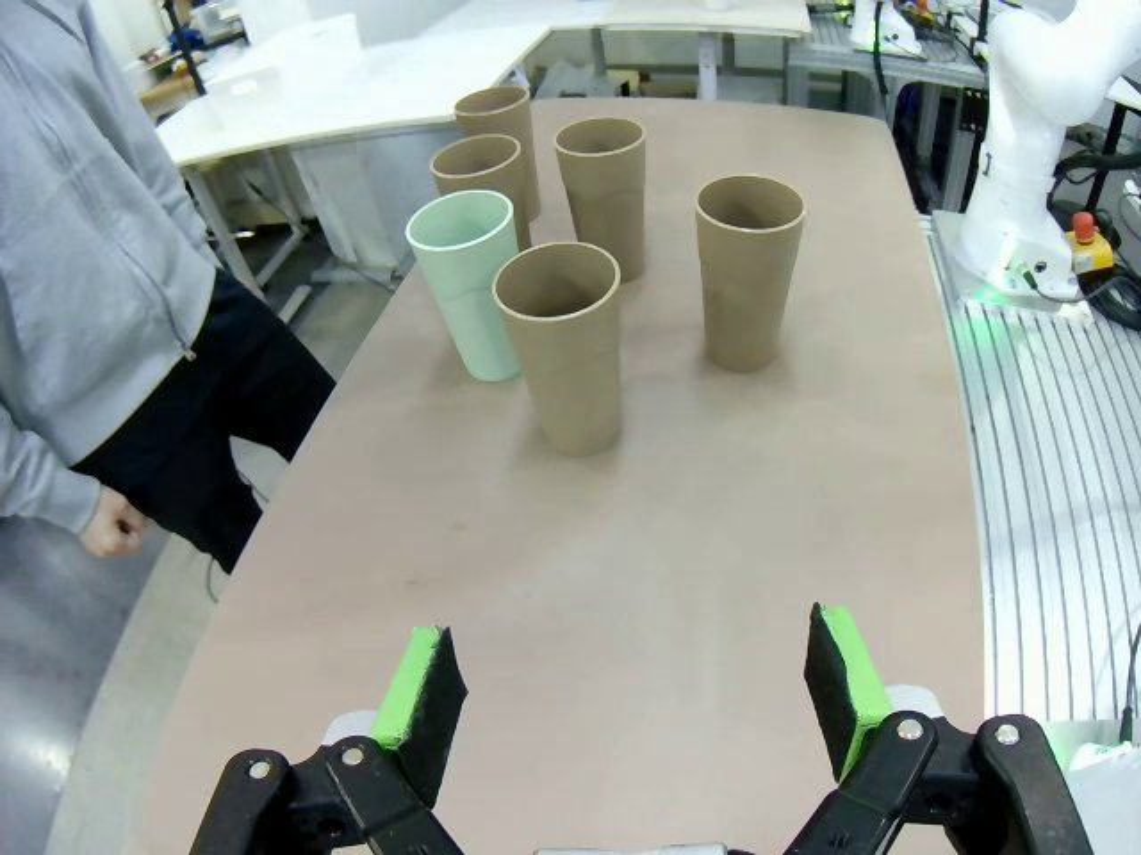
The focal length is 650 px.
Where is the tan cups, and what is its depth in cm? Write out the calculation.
Position in the image: (562, 344)
Endpoints: (514, 349), (619, 349)
Apparent size = 619 − 514 = 105 px
Real size ≈ 7.4 cm
Depth = focal length × real size ÷ apparent size = 650 × 7.4 ÷ 105 = 45.8 cm
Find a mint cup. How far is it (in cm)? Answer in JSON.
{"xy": [467, 284], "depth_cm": 50.0}
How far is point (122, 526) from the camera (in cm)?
65.6
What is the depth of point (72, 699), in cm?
136.6
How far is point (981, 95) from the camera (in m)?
1.488
